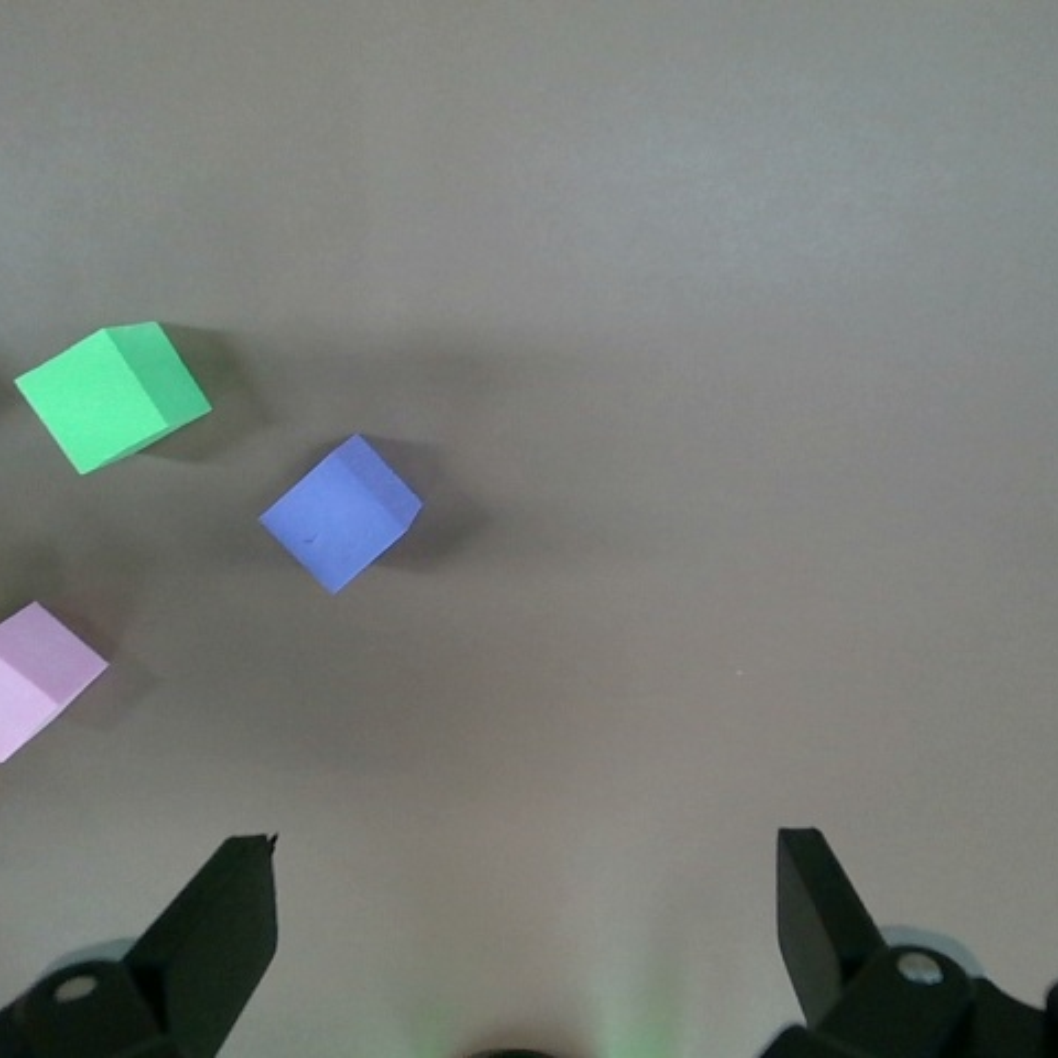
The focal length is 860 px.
Question: For my lab report, what is the width of the green cube located at (113, 395)?
(A) 4.1 cm
(B) 33.8 cm
(C) 16.7 cm
(D) 8.3 cm
Answer: D

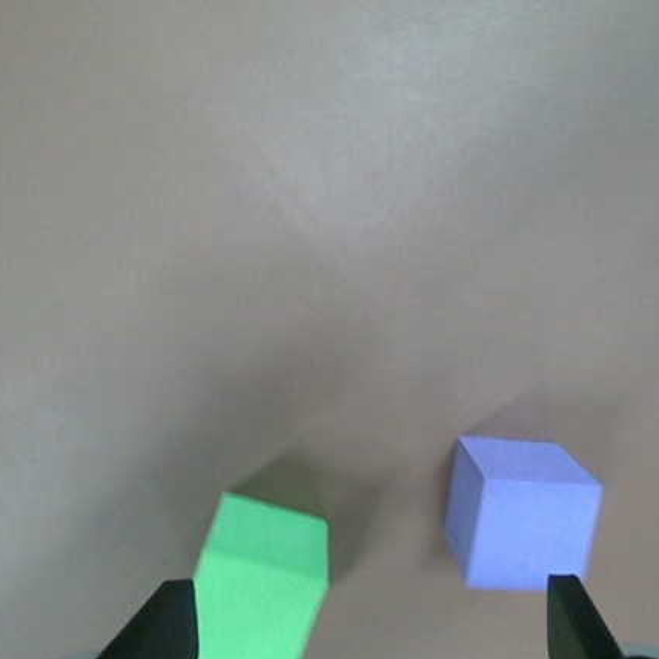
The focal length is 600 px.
Question: For my lab report, what is the width of the purple cube located at (524, 512)?
(A) 20.3 cm
(B) 12.8 cm
(C) 5.0 cm
(D) 8.0 cm
Answer: D

